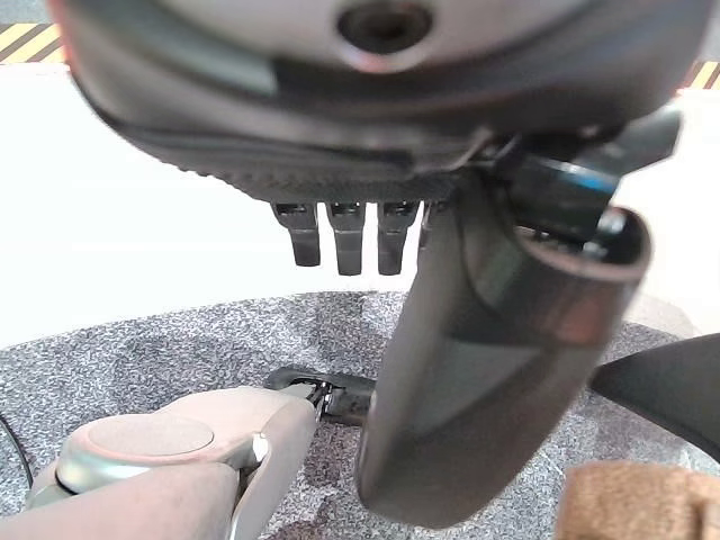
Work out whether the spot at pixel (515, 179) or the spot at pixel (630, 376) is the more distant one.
the spot at pixel (630, 376)
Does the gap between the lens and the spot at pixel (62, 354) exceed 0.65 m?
no
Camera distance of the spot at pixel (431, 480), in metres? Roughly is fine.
approx. 0.08 m
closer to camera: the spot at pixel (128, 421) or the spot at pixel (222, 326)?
the spot at pixel (128, 421)
